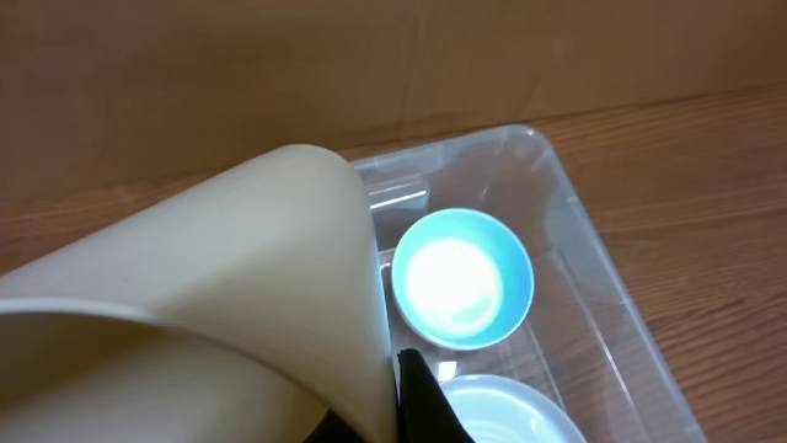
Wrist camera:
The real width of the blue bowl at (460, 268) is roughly 12.1 cm.
